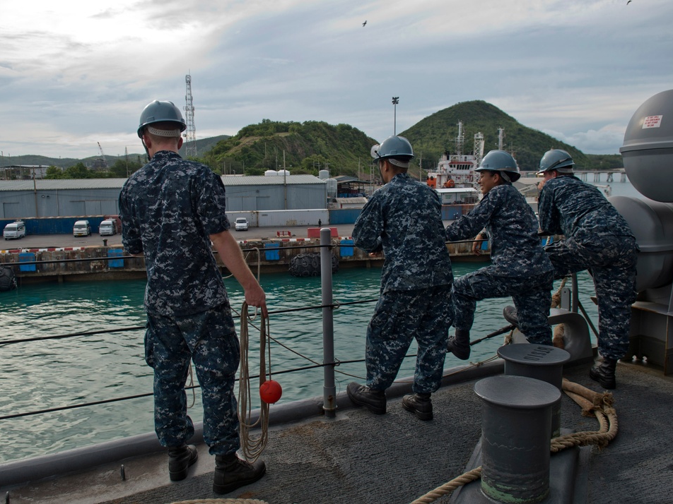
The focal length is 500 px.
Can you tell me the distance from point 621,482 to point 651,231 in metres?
2.18

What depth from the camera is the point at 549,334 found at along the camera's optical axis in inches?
149

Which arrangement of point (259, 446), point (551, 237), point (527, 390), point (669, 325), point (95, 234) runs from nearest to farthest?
point (527, 390) → point (259, 446) → point (669, 325) → point (551, 237) → point (95, 234)

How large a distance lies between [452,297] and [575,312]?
1360mm

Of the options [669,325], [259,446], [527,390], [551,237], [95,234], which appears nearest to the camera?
[527,390]

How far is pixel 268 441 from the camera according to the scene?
3.07 metres

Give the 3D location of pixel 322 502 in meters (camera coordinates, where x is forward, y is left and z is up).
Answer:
(2.44, 0.07, -1.23)

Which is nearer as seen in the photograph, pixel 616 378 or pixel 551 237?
pixel 616 378

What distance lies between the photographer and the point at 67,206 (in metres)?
41.8

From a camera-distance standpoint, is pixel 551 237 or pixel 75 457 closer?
pixel 75 457

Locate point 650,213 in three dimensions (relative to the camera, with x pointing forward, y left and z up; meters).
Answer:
(4.03, -2.52, 0.31)

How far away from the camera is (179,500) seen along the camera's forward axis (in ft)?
8.05

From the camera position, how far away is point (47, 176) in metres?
75.4

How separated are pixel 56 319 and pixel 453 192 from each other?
39.8m

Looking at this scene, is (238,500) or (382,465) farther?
(382,465)

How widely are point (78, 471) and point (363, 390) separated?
1774 millimetres

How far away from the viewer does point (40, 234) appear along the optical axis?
36255mm

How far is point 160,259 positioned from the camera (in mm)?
2438

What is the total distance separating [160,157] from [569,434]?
8.78 feet

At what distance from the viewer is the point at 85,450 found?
2812 mm

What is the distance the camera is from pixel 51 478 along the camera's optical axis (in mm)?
2678

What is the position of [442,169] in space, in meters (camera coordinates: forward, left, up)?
(60.86, -12.97, 10.13)

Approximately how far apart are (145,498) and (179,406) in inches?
18.0
